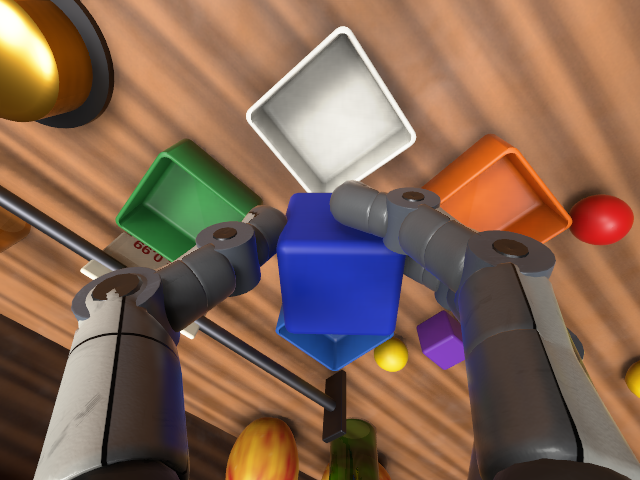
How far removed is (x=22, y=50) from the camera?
9.51 inches

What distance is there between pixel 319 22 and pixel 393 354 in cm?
35.9

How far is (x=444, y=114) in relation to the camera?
0.969 feet

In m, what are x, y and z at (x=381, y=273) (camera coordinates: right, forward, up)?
(0.021, 0.114, -0.012)

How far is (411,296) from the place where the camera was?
1.329 ft

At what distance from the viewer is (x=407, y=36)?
267mm

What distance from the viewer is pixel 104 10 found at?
0.891ft

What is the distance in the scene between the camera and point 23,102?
0.261m

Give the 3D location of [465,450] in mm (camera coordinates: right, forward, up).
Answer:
(252, 573, -364)

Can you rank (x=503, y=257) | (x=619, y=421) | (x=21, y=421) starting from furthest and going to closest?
1. (x=21, y=421)
2. (x=619, y=421)
3. (x=503, y=257)

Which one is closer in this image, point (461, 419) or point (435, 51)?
point (435, 51)

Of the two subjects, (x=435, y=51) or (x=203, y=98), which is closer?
(x=435, y=51)

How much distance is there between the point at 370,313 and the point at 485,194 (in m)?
0.259

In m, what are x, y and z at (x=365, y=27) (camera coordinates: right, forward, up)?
(0.036, 0.266, 0.170)

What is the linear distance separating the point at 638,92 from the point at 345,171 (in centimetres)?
25.1

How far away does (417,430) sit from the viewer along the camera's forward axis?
0.552 meters

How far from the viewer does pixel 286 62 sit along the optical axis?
11.12 inches

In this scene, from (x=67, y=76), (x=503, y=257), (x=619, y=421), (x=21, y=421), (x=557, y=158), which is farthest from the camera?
(x=21, y=421)

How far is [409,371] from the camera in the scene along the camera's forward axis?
477mm

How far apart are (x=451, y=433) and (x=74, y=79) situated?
67.6 cm

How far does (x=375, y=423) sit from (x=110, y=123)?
22.01 inches

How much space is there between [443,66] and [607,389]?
19.91 inches

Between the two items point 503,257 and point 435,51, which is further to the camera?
point 435,51
